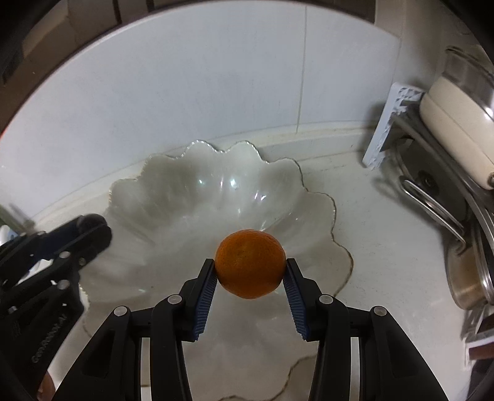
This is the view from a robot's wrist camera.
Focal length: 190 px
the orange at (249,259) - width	41 mm
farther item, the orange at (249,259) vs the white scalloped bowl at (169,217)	the white scalloped bowl
